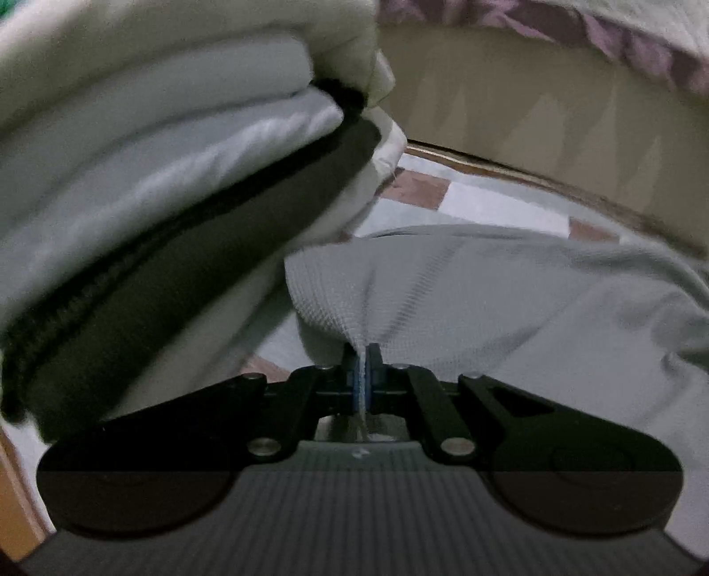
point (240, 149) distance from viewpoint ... 15.3cm.
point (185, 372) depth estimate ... 15.5cm.
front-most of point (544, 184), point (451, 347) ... Point (451, 347).
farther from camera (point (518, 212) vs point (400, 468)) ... Point (518, 212).
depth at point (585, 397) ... 15.2cm.
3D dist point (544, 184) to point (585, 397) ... 27.5cm.
